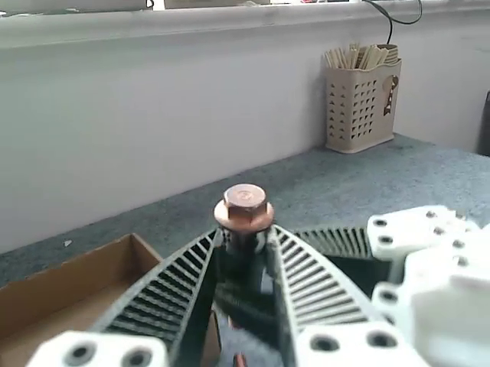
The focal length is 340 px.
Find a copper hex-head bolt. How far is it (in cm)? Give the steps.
Location: (243, 212)
Opposite edges: (219, 222), (265, 199)
Size in pixels = sqrt((265 - 219)**2 + (222 - 199)**2) = 51 px
True size ~ 1.9 cm
Distance = focal length * true size / size in pixels = 340 * 1.9 / 51 = 12.7 cm
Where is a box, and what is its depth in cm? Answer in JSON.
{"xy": [66, 296], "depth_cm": 34.0}
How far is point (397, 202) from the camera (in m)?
0.490
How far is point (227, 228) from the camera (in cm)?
12.2
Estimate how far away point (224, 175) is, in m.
0.579
